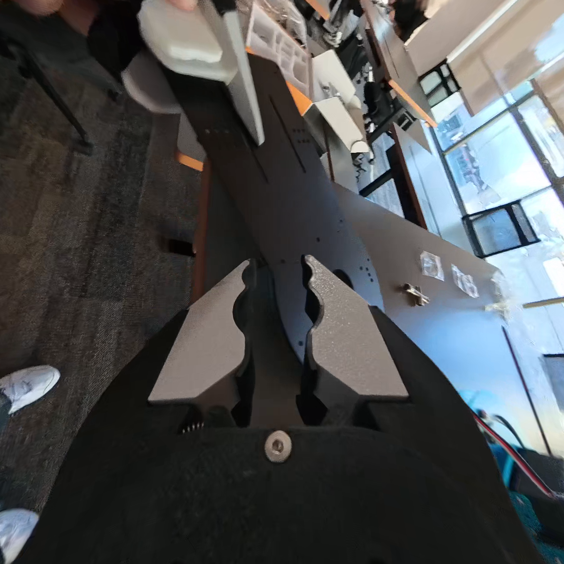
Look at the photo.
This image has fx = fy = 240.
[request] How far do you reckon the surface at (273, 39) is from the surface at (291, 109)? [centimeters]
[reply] 106.8 cm
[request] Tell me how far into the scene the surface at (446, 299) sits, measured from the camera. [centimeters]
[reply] 36.0 cm
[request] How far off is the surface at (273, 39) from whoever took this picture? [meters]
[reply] 0.918 m
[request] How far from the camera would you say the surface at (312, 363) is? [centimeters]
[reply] 7.3 cm
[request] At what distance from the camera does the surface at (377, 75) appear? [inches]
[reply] 79.0 in
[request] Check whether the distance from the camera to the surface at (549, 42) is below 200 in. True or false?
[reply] True
